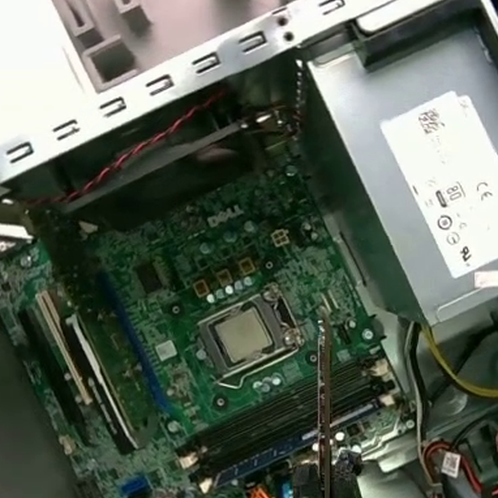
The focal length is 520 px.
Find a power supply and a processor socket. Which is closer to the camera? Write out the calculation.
Power supply: at (450, 175), depth: about 23.5 cm
Processor socket: at (244, 336), depth: about 37.1 cm
Depths: 23.5 < 37.1
Closer to the camera: power supply
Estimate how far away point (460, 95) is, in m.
0.234
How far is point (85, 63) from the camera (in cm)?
34.6
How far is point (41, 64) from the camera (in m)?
0.387
